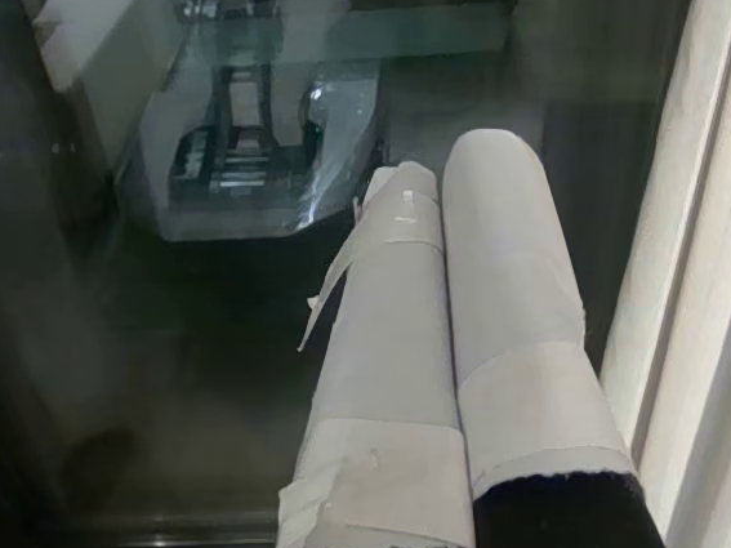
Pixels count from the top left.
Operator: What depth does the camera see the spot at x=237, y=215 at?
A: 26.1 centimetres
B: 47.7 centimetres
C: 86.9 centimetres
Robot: C
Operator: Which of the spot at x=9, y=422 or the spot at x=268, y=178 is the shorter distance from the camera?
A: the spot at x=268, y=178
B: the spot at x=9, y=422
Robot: A
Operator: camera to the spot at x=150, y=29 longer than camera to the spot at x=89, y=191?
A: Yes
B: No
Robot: B
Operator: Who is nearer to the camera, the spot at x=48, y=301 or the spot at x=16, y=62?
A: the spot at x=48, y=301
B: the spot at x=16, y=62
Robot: B
